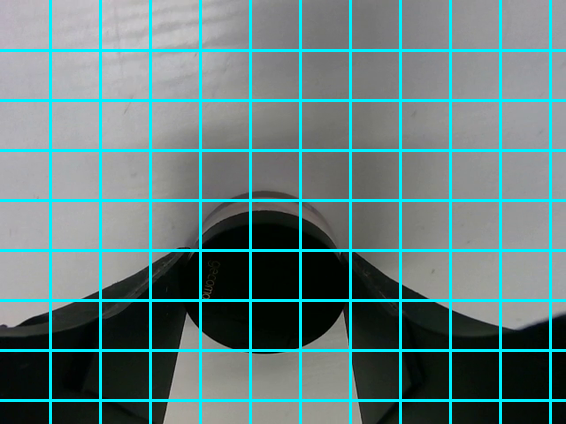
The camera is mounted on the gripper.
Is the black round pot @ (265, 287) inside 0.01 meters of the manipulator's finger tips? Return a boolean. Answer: false
